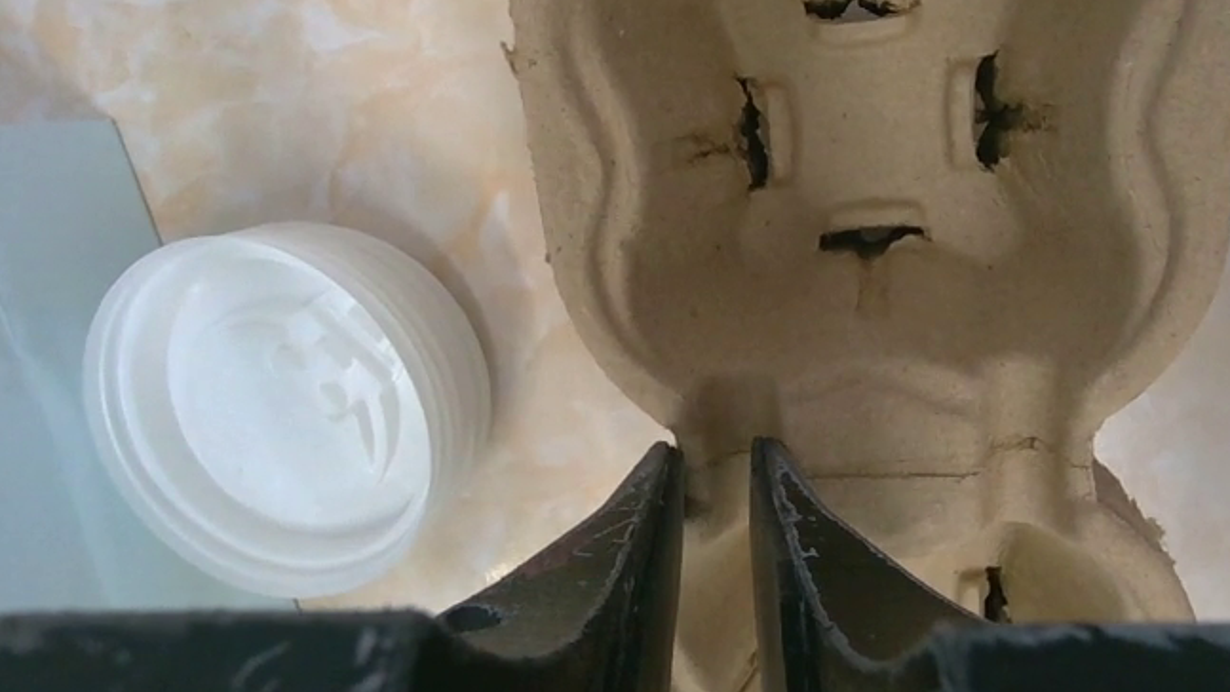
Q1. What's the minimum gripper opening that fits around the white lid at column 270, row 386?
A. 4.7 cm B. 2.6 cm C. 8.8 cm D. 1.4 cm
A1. C

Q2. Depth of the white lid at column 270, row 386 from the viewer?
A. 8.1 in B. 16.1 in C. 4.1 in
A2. A

